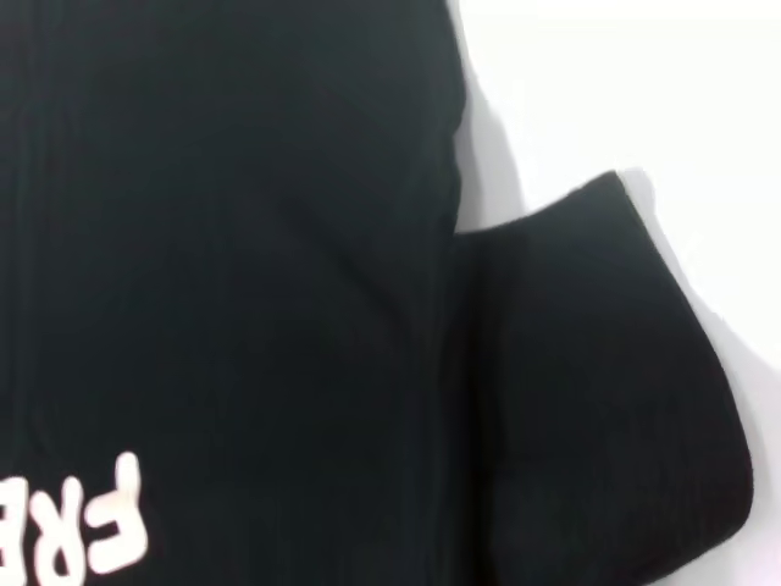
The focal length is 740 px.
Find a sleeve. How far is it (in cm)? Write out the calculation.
Location: (614, 460)
Edges: (472, 387), (724, 374)
Size in the image = √((724 - 472)² + (387 - 374)²) = 252 px
Physical size ≈ 8.1 cm
Depth = focal length × physical size / size in the image = 740 × 8.1 / 252 = 23.8 cm
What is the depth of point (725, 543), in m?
0.207
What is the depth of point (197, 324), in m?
0.335
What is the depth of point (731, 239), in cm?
22.8
